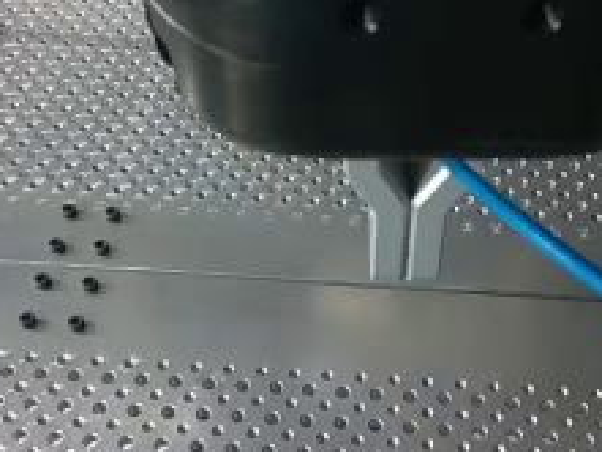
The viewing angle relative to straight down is 40 deg.
